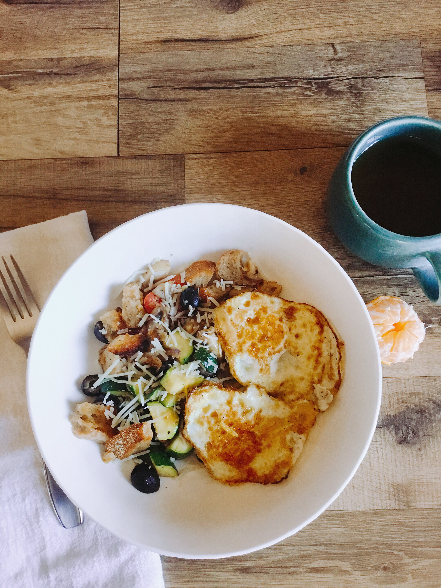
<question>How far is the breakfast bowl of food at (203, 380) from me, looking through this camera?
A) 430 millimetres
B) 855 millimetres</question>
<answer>A) 430 millimetres</answer>
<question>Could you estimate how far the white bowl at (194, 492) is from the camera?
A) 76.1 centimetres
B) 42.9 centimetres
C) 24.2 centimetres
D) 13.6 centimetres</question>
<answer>B) 42.9 centimetres</answer>
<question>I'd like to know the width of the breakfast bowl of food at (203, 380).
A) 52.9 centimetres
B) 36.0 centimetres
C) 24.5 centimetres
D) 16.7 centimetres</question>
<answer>C) 24.5 centimetres</answer>
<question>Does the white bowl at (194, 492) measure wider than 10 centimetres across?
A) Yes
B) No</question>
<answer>A) Yes</answer>
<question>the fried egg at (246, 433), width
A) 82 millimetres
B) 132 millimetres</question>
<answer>A) 82 millimetres</answer>
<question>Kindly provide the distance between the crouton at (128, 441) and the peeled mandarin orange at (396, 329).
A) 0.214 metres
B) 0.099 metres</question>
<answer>A) 0.214 metres</answer>
